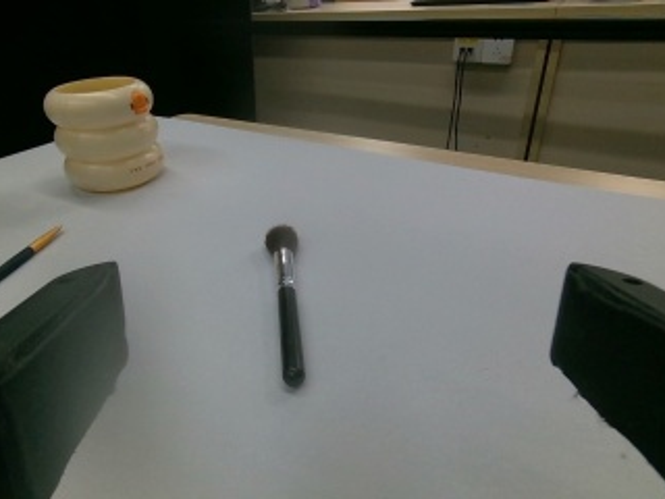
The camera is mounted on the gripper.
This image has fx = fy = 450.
How much more remote from the camera is point column 360, row 146 than point column 84, row 165?
A: 9.6cm B: 17.6cm
B
Estimate the camera's range to point column 404, row 57.
A: 77.6cm B: 151.9cm
B
In this picture, how far from the camera is point column 599, row 464?
A: 1.9cm B: 8.9cm C: 4.1cm D: 19.3cm
D
Could you estimate how far point column 489, row 383 is from the camera?
A: 45.3cm B: 23.1cm
B
Point column 395, row 169 — depth?
A: 48.0cm B: 24.2cm
A
the depth at point column 543, row 265?
A: 18.4cm B: 32.0cm C: 10.5cm D: 55.9cm
B
How far is point column 360, row 146 from point column 599, row 464?
A: 17.8cm B: 47.0cm C: 29.0cm D: 11.0cm
B
